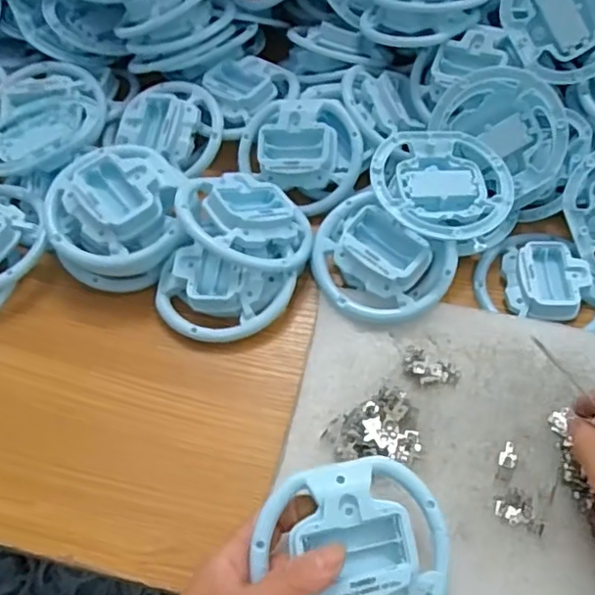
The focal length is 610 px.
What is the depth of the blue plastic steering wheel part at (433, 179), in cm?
45.4
